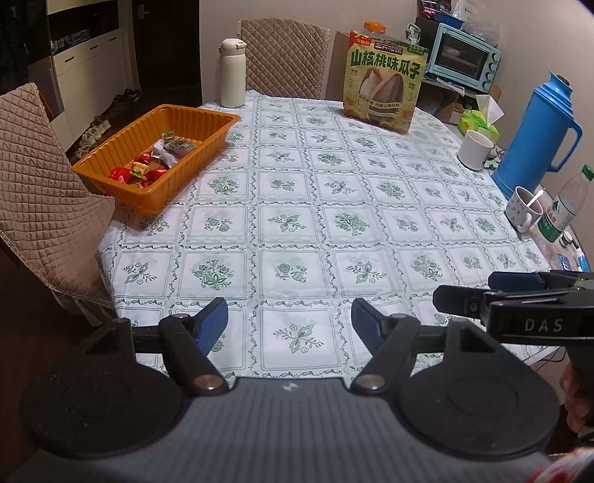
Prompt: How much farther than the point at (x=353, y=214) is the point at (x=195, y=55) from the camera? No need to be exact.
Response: around 1960 mm

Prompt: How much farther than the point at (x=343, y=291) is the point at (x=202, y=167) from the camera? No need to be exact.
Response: around 141 mm

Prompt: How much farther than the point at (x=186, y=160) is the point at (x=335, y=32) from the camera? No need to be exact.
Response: around 775 mm

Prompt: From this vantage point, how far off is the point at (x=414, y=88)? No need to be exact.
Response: around 557 mm

